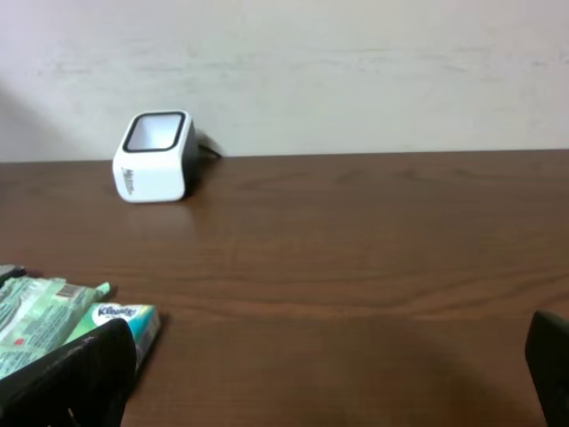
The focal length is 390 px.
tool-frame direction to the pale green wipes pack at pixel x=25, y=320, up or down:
Down
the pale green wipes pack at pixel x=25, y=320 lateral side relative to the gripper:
Left
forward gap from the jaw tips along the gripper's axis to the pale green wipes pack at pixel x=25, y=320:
15.2 cm
